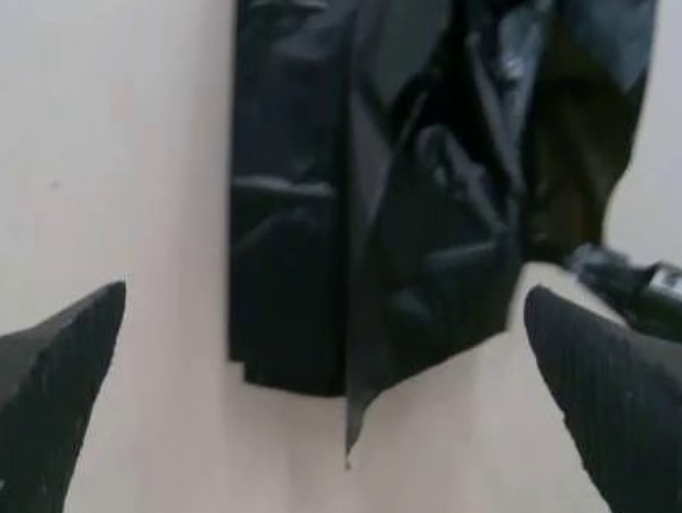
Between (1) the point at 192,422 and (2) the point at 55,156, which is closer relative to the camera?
(2) the point at 55,156

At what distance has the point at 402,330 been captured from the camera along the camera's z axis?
1.638 ft

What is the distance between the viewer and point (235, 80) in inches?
16.88

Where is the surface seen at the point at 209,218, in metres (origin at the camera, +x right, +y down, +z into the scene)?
(-0.128, -0.027, 0.484)

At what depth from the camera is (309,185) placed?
450mm

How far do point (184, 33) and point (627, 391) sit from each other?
425mm

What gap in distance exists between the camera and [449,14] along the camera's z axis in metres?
0.469

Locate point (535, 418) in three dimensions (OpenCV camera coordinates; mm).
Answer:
(270, 171, 730)

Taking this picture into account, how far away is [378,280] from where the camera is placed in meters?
0.471

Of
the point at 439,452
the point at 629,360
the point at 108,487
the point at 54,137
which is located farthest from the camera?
the point at 439,452

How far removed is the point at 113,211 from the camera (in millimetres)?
447

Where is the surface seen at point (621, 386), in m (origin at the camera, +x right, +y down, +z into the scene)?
(0.051, 0.018, 0.096)

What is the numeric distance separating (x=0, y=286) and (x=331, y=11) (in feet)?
1.125

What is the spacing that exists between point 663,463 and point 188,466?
521mm

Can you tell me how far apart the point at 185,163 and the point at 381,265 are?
0.195 m

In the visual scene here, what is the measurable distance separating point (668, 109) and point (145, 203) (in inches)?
25.02

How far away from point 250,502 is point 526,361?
386mm

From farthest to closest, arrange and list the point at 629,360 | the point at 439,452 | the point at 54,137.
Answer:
the point at 439,452 > the point at 54,137 > the point at 629,360

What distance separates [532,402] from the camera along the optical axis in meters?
0.719

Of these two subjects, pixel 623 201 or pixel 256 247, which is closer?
pixel 256 247

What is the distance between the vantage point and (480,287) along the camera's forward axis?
53.4 cm

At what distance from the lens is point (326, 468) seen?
23.98 inches

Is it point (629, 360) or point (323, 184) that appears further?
point (323, 184)
